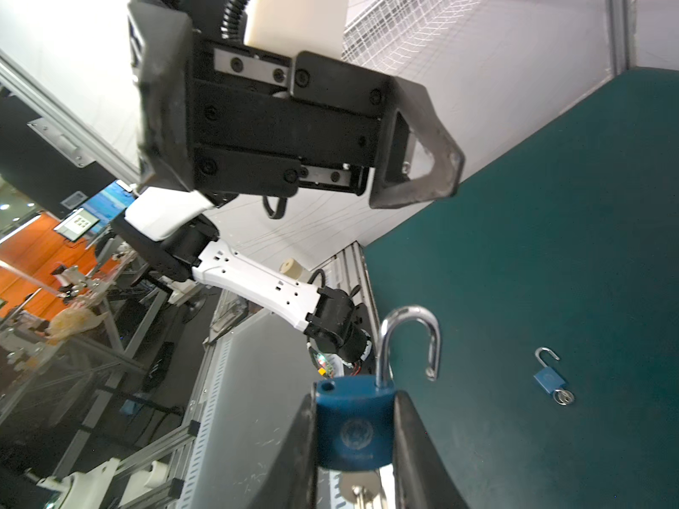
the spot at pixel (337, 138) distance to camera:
6.2 in.
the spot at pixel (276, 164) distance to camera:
5.8 in.
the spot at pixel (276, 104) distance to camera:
5.5 in.
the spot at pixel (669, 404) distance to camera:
10.8 in.
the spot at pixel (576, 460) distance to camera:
11.5 in.
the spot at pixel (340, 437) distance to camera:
3.4 in.
